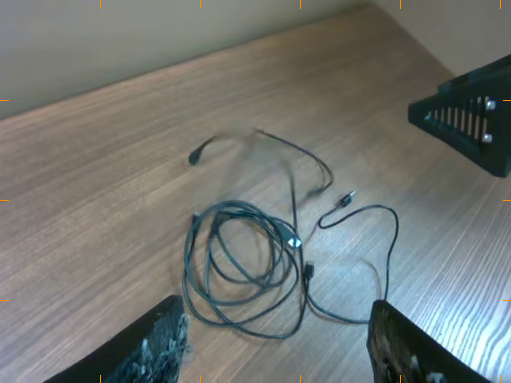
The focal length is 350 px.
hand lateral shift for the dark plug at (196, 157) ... Left 0.114m
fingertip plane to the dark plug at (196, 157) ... 0.367m
